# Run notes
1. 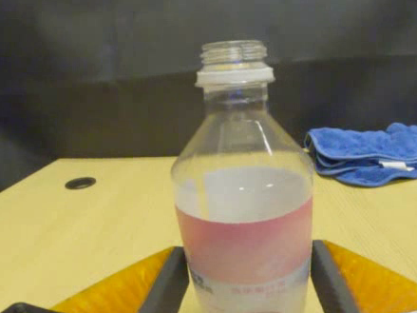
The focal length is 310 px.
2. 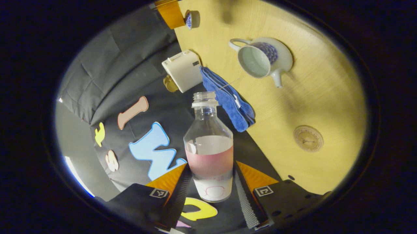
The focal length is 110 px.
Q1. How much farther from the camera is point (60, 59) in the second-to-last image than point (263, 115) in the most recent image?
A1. 22.7 cm

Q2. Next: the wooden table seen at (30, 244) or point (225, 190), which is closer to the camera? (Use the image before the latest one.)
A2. Point (225, 190)

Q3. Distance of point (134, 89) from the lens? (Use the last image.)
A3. Roughly 54.1 cm

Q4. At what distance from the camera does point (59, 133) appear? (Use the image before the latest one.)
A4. Roughly 62.0 cm

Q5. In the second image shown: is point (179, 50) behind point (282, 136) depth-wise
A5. Yes

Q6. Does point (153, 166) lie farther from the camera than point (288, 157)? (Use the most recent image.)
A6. Yes

